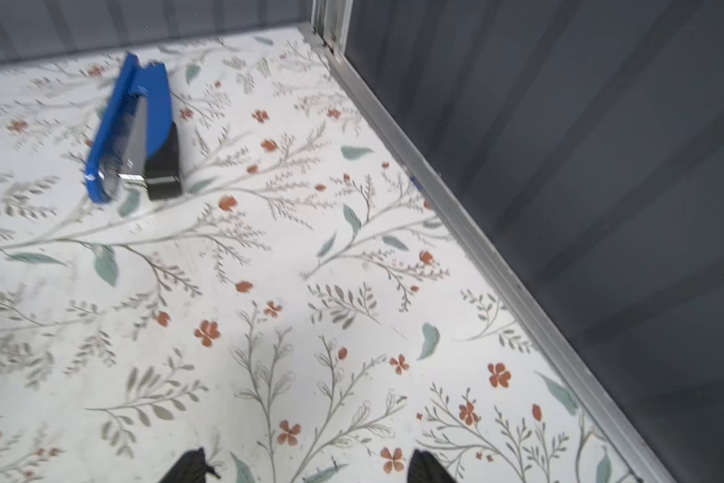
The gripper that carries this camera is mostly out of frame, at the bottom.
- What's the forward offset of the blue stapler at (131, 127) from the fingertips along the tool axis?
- 23.5 cm
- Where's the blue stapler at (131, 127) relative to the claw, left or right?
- Left
